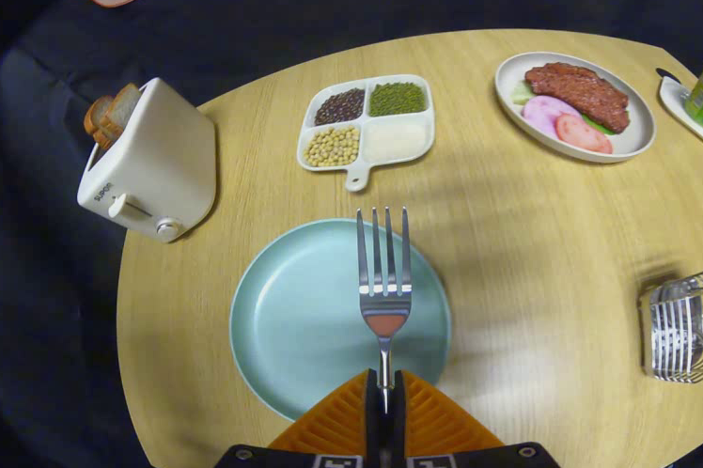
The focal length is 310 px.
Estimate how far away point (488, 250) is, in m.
0.272
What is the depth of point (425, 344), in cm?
24.8
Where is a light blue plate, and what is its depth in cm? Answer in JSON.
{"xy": [301, 337], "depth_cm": 27.9}
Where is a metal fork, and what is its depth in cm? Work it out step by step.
Position in the image: (384, 302)
Edges: (361, 311), (410, 309)
Apparent span = √((410 - 361)² + (311 - 309)²) = 49 px
Actual span ≈ 2.5 cm
Distance = focal length · actual span / apparent span = 310 · 2.5 / 49 = 15.8 cm
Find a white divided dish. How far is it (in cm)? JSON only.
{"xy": [405, 128], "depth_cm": 32.9}
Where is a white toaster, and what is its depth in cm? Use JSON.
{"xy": [147, 187], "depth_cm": 25.9}
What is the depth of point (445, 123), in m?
0.331
